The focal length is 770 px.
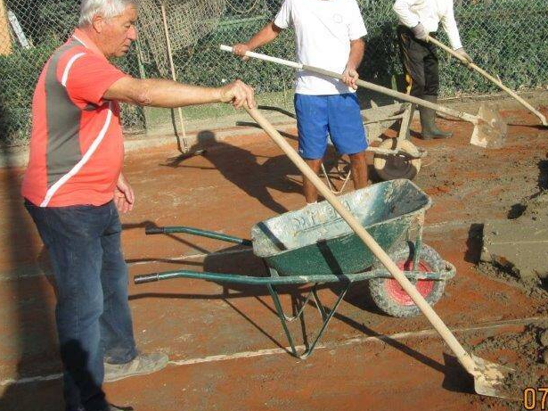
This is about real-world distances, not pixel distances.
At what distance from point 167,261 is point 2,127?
17.0 feet

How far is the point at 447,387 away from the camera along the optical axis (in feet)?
11.8

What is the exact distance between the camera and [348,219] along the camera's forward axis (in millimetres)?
3457

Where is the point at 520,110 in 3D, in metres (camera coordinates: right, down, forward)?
(2.92, -1.11, 8.90)

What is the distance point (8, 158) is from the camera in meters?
9.68

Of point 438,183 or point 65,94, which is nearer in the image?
point 65,94

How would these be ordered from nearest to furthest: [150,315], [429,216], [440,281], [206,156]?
[440,281]
[150,315]
[429,216]
[206,156]

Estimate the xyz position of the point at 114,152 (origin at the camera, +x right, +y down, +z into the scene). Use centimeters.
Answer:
(-71, -24, 354)

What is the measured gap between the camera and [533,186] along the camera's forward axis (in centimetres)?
611

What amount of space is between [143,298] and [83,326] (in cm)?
160

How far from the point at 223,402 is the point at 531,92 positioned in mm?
7045

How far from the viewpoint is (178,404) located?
12.6 feet

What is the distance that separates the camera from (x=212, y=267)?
5482 mm

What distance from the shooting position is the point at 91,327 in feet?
11.7

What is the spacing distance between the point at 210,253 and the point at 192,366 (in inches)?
62.9

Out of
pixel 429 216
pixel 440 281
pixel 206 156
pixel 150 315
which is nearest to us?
pixel 440 281

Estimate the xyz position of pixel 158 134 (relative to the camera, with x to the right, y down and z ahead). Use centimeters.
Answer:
(-140, -87, 955)

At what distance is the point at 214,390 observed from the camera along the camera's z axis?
12.8 feet

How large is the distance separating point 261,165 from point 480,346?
450 centimetres

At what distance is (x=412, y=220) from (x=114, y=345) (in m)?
1.65

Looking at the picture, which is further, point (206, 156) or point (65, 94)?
point (206, 156)

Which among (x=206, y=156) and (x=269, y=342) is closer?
(x=269, y=342)

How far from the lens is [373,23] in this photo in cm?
959
